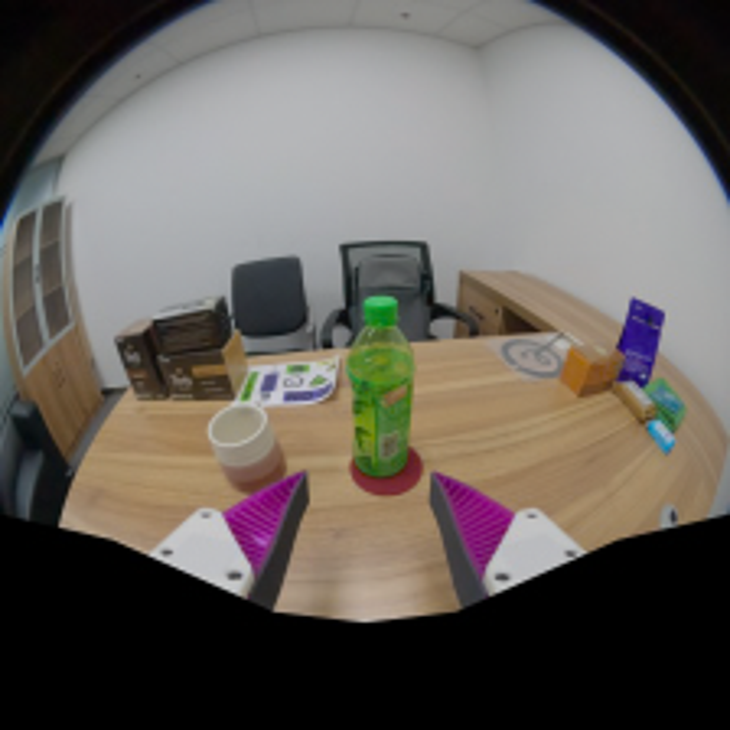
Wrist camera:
If you trim the photo inward from its left edge, which gets cut off first, the white cup or the bottle near (382,369)? Return JSON.
Answer:
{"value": "the white cup"}
With pixel columns counted from the left edge, is the white cup's column minus the centre column negative or positive? Return JSON.
Answer:
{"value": "negative"}
